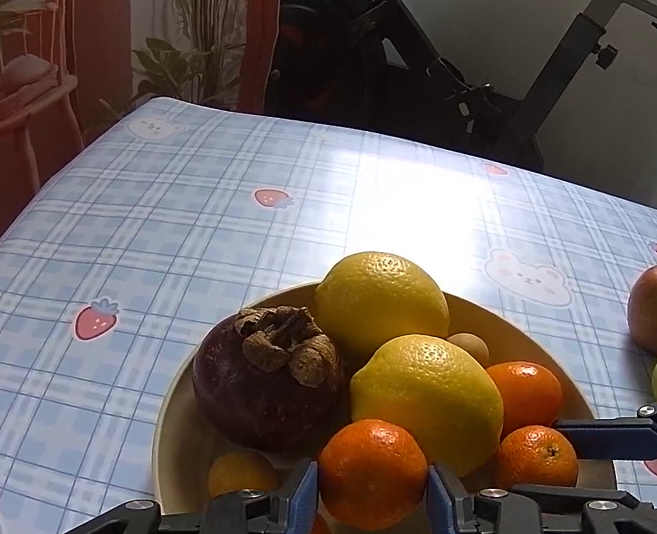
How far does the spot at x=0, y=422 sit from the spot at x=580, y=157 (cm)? 136.2 cm
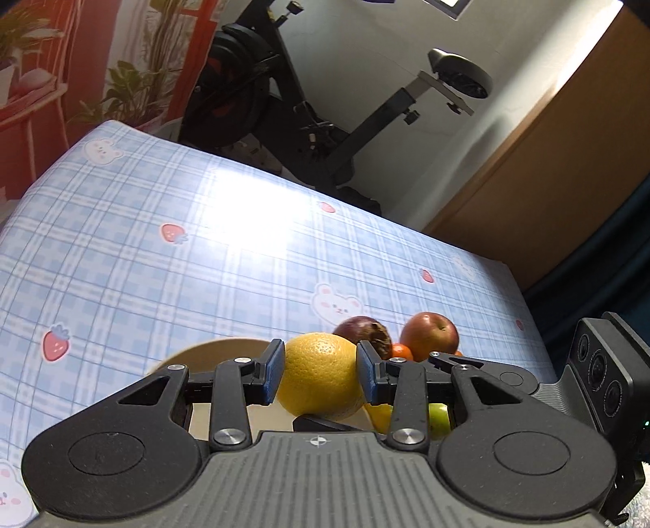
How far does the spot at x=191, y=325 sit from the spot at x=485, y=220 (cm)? 64.7 cm
